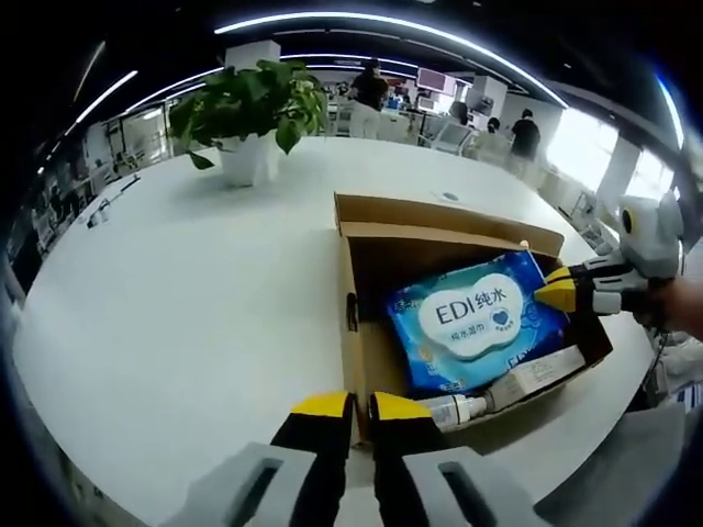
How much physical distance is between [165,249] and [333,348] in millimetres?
336

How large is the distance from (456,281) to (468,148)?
3.319 metres

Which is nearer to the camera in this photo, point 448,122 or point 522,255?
point 522,255

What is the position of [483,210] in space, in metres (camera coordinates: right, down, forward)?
(0.302, -0.191, 0.501)

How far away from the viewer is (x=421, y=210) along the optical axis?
33.9 cm

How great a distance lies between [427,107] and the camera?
7.981ft

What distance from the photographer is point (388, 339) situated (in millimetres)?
226

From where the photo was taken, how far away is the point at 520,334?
0.176m

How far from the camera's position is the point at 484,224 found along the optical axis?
36.2 cm

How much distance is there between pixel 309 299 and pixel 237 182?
1.257 feet

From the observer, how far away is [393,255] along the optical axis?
21.0 cm

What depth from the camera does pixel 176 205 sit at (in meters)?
0.378

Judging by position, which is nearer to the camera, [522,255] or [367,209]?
[522,255]

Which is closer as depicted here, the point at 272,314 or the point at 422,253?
the point at 422,253

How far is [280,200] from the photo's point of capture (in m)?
0.404

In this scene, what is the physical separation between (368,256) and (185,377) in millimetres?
221

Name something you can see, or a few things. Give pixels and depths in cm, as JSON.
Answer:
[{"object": "open shoe box", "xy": [354, 329], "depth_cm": 13.8}, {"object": "blue wipes pack", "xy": [476, 322], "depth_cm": 19.2}]

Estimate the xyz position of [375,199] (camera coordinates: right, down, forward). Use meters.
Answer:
(0.017, -0.128, 0.322)
